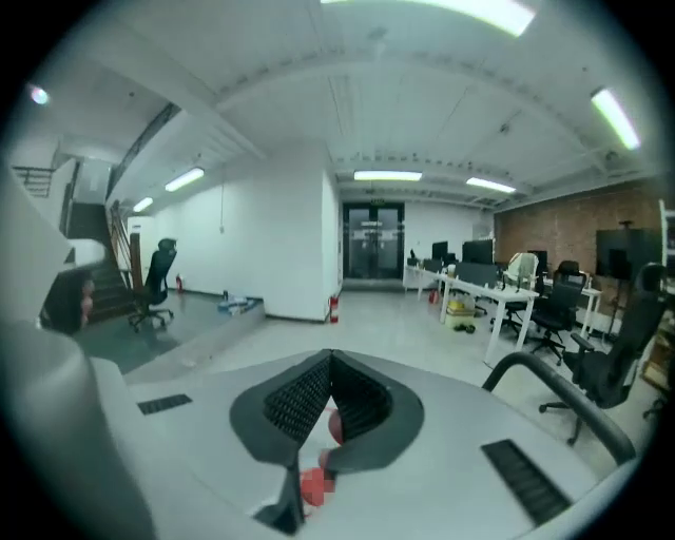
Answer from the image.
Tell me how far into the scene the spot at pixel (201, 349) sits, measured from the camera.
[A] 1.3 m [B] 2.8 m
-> [A] 1.3 m
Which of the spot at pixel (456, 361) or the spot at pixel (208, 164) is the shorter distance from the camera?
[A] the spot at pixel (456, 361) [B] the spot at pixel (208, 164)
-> [A] the spot at pixel (456, 361)
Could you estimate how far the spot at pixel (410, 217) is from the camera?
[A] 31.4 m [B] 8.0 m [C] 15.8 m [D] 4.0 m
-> [D] 4.0 m
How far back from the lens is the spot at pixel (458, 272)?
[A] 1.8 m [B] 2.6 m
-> [A] 1.8 m
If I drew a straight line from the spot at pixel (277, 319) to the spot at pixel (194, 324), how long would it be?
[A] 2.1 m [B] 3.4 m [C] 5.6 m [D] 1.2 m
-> [D] 1.2 m
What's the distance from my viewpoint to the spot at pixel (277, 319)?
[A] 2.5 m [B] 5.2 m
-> [A] 2.5 m
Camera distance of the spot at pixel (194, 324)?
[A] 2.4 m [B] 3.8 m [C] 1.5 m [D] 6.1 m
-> [C] 1.5 m
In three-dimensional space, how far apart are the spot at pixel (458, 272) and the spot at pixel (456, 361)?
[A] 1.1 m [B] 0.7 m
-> [A] 1.1 m
